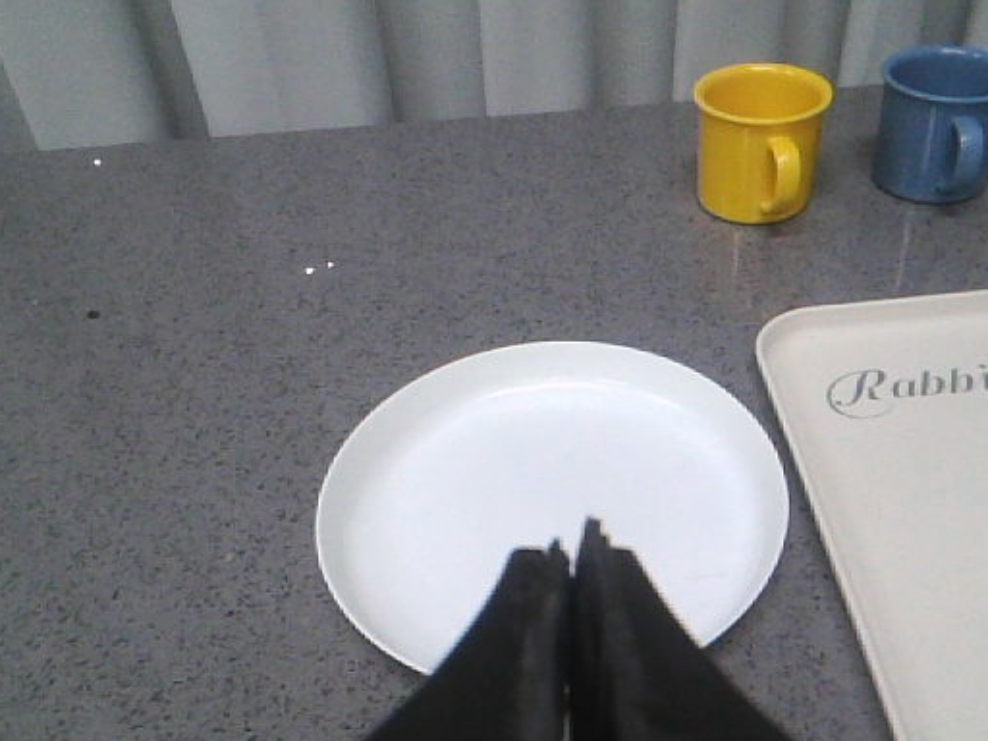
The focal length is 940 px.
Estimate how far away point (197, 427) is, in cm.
44.4
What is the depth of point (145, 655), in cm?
34.9
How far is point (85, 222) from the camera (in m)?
0.592
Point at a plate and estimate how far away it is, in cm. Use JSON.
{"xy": [521, 442], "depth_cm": 42.4}
